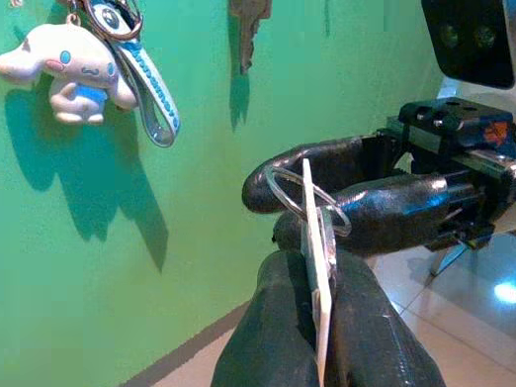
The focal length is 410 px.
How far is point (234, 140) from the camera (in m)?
0.286
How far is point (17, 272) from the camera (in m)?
0.209
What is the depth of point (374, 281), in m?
0.080
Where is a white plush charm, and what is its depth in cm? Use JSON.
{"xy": [65, 51], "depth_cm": 16.0}
